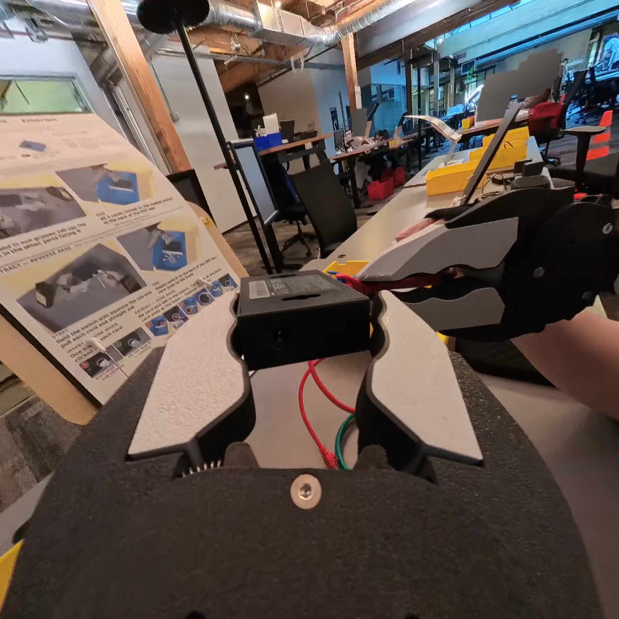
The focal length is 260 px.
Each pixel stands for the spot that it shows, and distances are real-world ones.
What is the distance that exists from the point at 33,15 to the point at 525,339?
4.353m

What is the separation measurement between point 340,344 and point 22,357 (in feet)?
1.279

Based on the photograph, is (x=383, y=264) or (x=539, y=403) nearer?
(x=383, y=264)

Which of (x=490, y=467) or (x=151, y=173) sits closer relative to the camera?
(x=490, y=467)

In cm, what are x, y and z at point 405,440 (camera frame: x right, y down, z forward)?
(2.3, 3.2, 6.3)

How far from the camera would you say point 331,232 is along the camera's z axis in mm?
1526

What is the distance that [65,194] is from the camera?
0.363 meters

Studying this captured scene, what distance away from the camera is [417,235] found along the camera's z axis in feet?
0.486

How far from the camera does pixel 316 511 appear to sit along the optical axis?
0.047 m

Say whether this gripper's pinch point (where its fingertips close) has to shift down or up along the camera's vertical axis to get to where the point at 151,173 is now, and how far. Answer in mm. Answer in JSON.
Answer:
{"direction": "up", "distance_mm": 225}

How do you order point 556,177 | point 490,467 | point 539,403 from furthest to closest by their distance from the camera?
point 556,177 → point 539,403 → point 490,467

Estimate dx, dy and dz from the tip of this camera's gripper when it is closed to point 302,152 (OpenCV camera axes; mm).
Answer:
(-68, -1623, 2557)

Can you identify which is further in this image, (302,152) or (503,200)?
(302,152)

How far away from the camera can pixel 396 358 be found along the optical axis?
8.6 centimetres

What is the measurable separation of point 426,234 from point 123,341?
39.9 centimetres

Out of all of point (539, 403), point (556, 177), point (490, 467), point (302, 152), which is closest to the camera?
point (490, 467)

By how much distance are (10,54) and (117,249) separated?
417.3 cm

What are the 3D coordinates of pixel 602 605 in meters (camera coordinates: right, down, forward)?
(0.235, 0.238, 0.209)

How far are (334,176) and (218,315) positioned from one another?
1.785 metres

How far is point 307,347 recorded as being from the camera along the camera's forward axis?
0.106m

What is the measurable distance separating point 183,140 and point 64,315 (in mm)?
5591

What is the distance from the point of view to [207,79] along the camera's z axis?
4844mm

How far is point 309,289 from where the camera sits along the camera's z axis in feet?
0.410

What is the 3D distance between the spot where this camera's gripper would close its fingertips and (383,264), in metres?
0.048

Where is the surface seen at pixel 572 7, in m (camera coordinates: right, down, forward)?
(4.534, -5.208, 4.484)

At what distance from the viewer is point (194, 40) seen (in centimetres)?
425.8

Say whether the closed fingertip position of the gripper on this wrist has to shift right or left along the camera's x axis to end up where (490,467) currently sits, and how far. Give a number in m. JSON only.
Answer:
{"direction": "right", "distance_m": 0.041}
